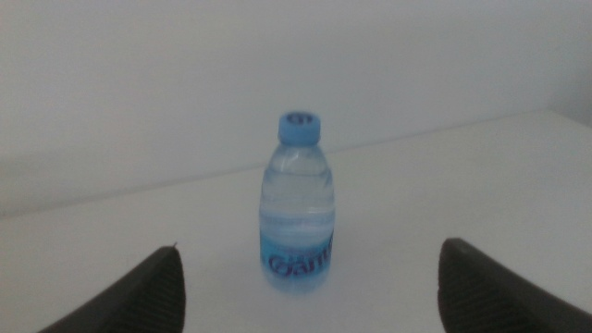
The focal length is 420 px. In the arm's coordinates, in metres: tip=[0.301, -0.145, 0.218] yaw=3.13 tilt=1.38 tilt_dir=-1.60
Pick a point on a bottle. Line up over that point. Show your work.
Bottle: at (297, 204)
Going straight down, the gripper lands: below the image
Offset right in the image ~ 0.006 m
Offset up in the image ~ 0.180 m
Image right, in the arm's axes = (cos(yaw), sin(yaw)) = (cos(3.13), sin(3.13)) = (-1.000, 0.012)
Image up, in the arm's axes = (-sin(yaw), cos(yaw)) = (-0.012, -1.000)
Move = offset right * image right + offset up * image up = 0.006 * (-1.000, 0.012) + 0.180 * (-0.012, -1.000) = (-0.008, -0.180) m
Target = tip + move = (0.301, -0.145) + (-0.008, -0.180) = (0.293, -0.325) m
Distance to move = sqrt((-0.008)**2 + (-0.180)**2) = 0.180 m
Lined up already (within 0.02 m)? 0.180 >= 0.02, so no
